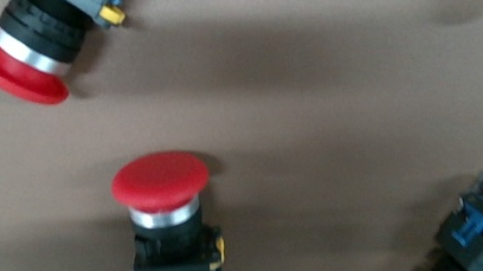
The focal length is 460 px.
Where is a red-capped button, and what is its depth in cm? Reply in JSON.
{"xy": [155, 182], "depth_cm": 18.1}
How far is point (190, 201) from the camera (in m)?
0.18
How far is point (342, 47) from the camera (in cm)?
18.6
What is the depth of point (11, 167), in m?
0.20
